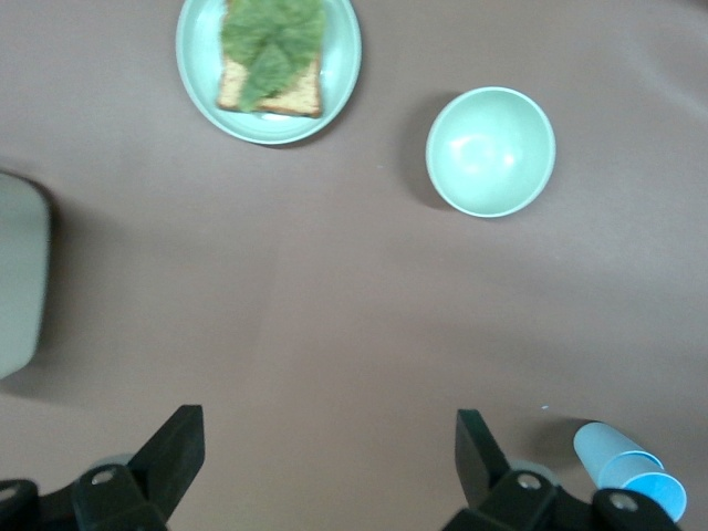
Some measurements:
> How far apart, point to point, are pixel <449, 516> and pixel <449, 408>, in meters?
0.165 m
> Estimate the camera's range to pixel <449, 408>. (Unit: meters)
0.568 m
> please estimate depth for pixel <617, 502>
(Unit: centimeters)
9.5 cm
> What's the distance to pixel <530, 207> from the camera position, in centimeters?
51.8 cm
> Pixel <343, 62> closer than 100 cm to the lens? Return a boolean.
true
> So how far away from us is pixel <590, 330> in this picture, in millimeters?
547 mm
